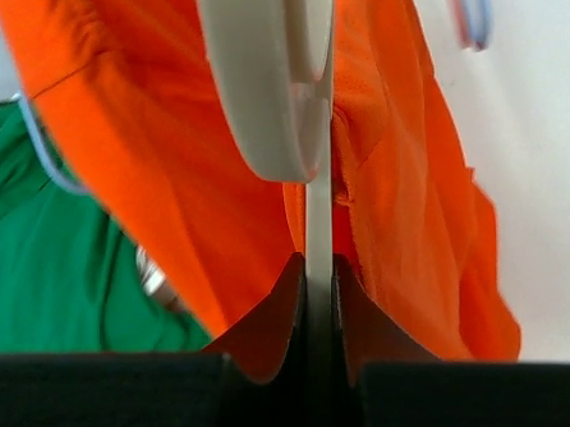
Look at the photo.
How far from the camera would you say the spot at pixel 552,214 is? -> In camera coordinates, the spot at pixel 552,214 has a depth of 44.0 cm.
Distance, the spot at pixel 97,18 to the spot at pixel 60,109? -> Measured point to point, the spot at pixel 97,18 and the spot at pixel 60,109 are 4.0 cm apart.
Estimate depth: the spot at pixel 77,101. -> From where the picture was taken, the spot at pixel 77,101 is about 20.6 cm away.
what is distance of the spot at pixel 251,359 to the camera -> The spot at pixel 251,359 sits 7.6 cm from the camera.
